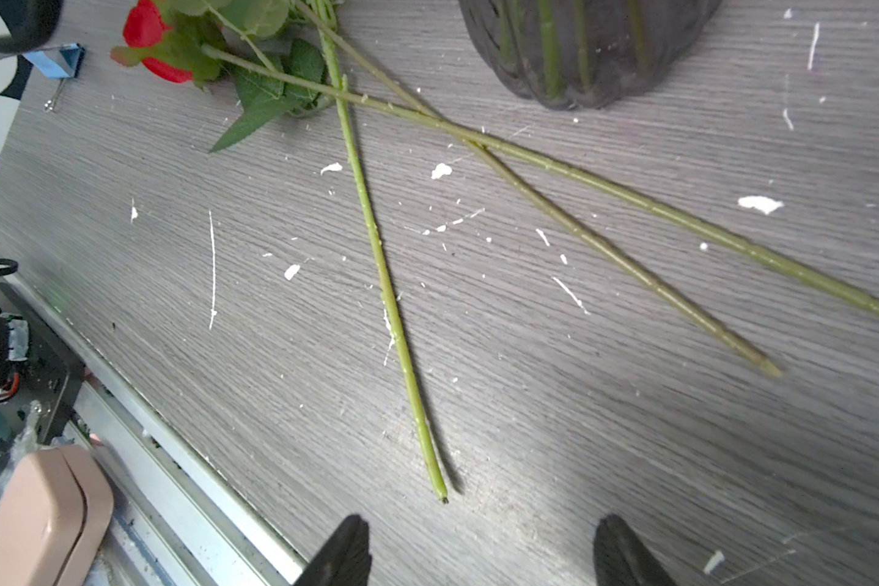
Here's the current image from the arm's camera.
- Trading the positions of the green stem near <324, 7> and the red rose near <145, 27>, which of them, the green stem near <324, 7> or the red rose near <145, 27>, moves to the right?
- the red rose
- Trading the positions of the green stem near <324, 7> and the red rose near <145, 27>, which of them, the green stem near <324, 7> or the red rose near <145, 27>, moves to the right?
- the red rose
